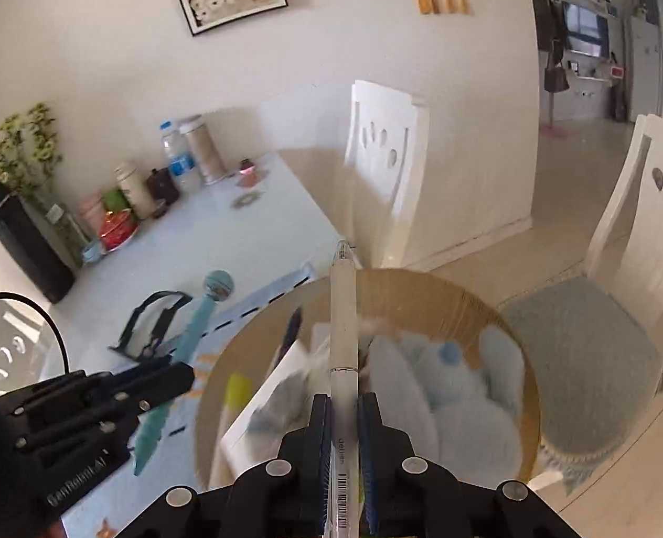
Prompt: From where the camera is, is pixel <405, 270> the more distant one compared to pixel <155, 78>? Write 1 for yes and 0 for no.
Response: 0

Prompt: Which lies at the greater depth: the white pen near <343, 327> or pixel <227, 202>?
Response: pixel <227, 202>

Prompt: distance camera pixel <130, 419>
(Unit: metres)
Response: 0.114 meters

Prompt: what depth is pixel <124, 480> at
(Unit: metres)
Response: 0.263 meters

